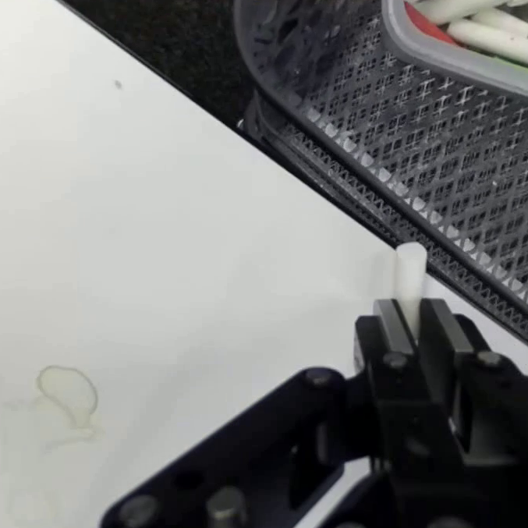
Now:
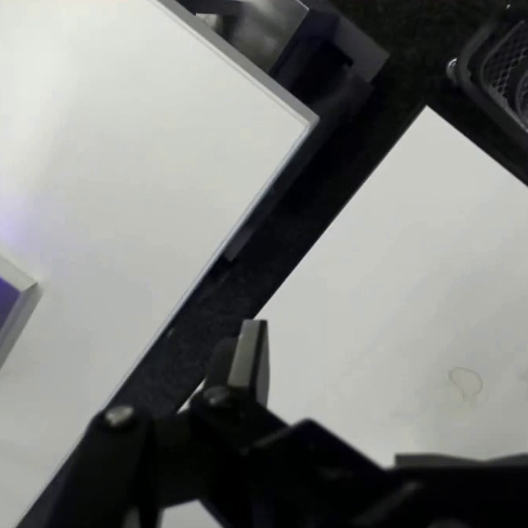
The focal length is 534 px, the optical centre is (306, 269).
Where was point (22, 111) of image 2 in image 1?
out of view
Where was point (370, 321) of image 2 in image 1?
out of view
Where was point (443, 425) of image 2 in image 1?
[51, 478]
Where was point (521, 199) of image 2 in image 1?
[82, 44]
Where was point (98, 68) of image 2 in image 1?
out of view
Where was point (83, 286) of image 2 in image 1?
out of view
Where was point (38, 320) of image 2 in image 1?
out of view
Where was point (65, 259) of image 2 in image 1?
out of view
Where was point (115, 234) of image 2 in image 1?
out of view
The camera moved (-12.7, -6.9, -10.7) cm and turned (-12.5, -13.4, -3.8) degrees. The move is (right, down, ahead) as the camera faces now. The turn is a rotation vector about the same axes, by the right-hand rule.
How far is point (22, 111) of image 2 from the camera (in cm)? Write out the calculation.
In image 1: out of view, so can't triangulate
Depth: about 28.1 cm
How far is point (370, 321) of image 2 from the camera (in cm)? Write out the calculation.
In image 1: out of view, so can't triangulate
Depth: about 29.8 cm
